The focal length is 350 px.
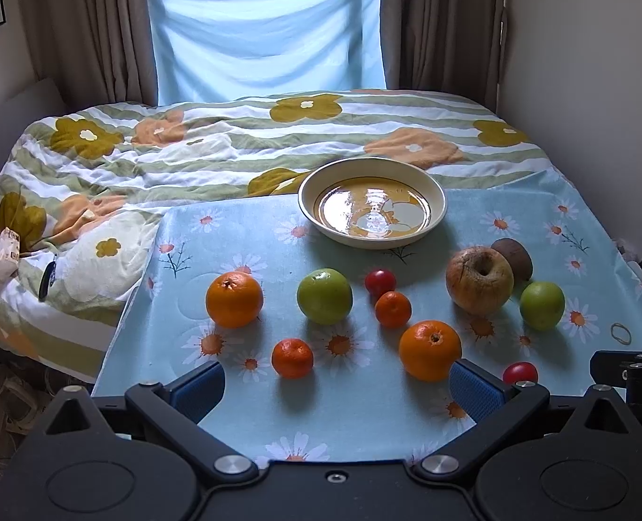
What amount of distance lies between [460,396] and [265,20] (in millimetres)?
1738

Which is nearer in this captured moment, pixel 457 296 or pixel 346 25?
pixel 457 296

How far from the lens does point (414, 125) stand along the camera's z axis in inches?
43.52

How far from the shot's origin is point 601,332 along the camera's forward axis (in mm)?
314

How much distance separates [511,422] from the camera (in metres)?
0.07

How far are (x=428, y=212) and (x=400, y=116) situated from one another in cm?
82.3

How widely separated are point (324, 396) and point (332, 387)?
1.1 cm

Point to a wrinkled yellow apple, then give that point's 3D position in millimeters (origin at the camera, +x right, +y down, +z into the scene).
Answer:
[479, 279], at (154, 17, 318)

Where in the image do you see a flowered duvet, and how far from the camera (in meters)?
(154, 156), 1.079 meters

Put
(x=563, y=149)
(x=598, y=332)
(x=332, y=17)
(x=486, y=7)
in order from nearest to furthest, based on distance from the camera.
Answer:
(x=598, y=332) → (x=563, y=149) → (x=486, y=7) → (x=332, y=17)

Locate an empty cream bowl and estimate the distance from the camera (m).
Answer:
(372, 208), 0.482 m

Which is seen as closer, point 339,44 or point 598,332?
point 598,332

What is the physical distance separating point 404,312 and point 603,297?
28.9 cm

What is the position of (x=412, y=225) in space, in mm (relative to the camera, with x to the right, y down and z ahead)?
(120, -48, 452)

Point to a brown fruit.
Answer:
[514, 258]

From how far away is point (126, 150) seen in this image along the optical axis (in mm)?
1100

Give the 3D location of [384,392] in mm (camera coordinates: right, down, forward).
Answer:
(57, 120, 299)

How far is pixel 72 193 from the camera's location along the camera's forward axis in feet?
2.97

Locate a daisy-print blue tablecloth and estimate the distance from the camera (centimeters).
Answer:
[258, 410], 29.3 centimeters

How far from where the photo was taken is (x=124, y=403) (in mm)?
85

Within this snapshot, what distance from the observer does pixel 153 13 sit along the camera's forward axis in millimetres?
1225

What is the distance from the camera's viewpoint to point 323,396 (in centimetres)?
30.0

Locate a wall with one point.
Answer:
(625, 76)
